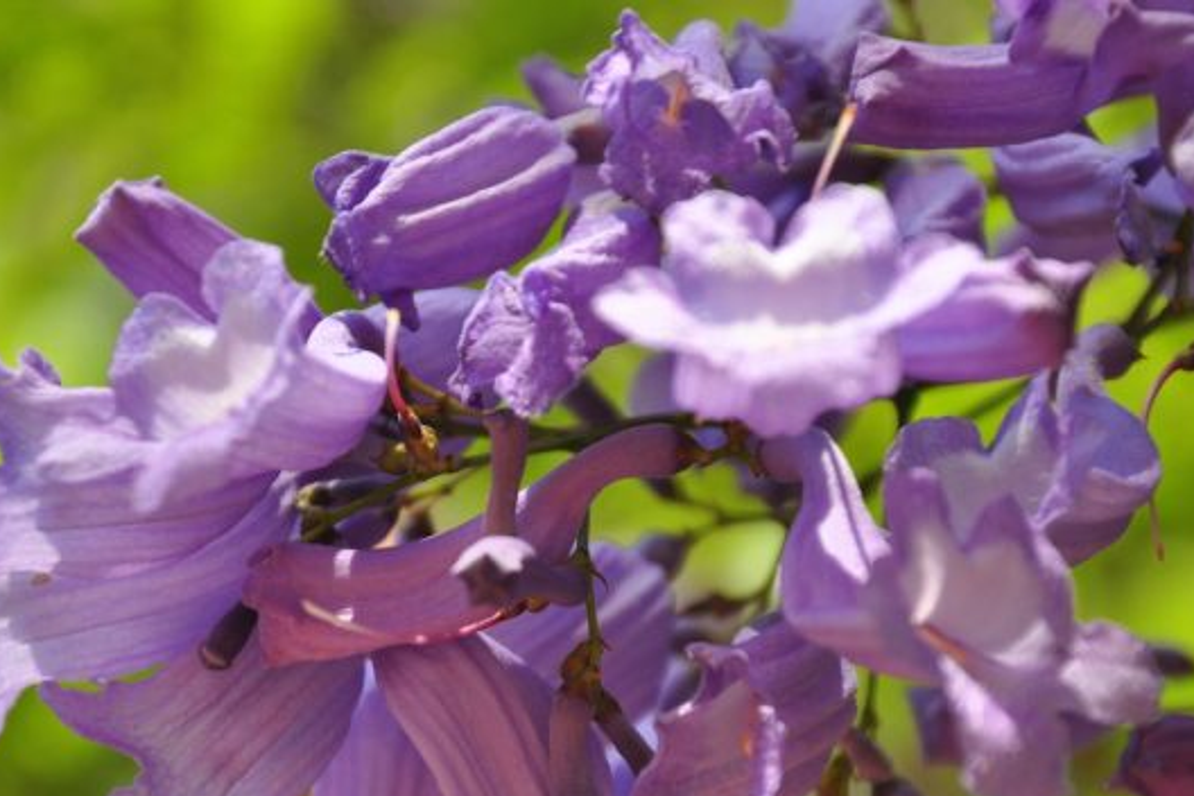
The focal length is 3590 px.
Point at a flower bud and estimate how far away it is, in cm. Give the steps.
Pixel: (444, 204)
Edge pixels: (326, 252), (573, 152)
Size in the image = sqrt((573 - 326)^2 + (252 - 152)^2) = 266 px
Actual size: about 2.0 cm
Distance from the camera = focal length * actual size / size in the image = 3590 * 2.0 / 266 = 27.0 cm
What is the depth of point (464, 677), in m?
0.27
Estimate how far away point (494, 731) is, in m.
0.27
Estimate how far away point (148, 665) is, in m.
0.28
